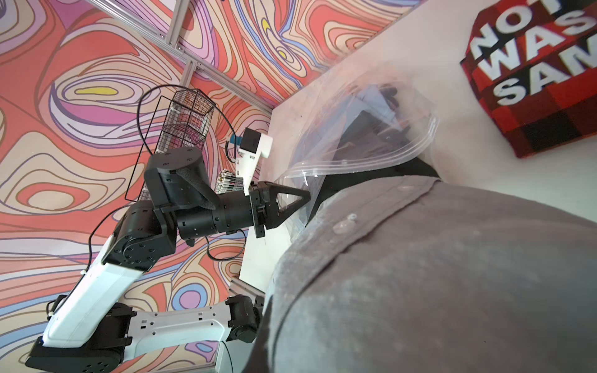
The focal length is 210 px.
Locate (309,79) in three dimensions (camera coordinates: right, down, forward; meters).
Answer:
(0.079, -0.393, 0.823)

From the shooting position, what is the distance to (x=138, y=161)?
69.1 centimetres

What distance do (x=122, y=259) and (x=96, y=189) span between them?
504mm

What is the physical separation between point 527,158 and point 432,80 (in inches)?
8.71

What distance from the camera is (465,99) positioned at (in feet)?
1.217

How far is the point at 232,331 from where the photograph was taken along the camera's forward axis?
0.475 metres

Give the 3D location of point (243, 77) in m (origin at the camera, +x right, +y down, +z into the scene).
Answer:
(-0.195, -0.434, 0.896)

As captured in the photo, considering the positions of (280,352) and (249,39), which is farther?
(249,39)

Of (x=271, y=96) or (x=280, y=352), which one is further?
(x=271, y=96)

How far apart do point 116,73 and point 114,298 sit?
27.34 inches

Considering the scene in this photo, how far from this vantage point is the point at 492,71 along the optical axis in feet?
1.076

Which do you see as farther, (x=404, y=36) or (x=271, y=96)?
(x=271, y=96)

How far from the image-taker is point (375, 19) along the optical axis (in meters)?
0.579

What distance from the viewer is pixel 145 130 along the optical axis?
0.705m

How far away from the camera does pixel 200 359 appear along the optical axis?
0.741 metres

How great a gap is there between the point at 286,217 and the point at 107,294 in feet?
0.905

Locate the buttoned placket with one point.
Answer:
(344, 226)

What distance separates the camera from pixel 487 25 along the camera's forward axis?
32.7 centimetres
